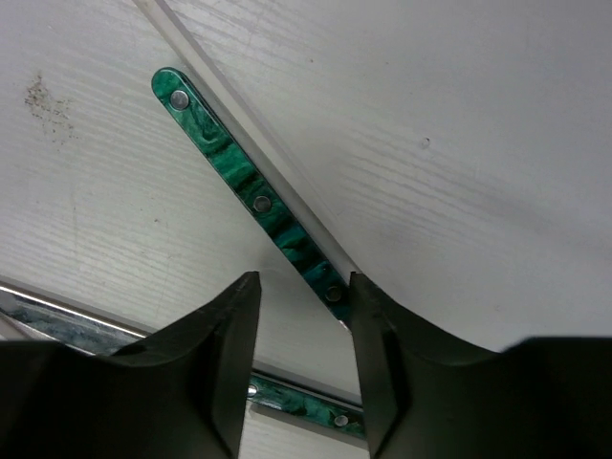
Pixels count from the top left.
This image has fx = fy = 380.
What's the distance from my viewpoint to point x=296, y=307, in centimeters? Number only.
16.2
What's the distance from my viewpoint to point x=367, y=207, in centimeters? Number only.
15.1
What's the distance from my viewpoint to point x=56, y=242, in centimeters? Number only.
14.7
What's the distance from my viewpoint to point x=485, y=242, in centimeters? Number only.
15.9
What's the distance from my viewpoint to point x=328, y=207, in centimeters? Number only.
15.0
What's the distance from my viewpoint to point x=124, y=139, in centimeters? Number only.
13.7
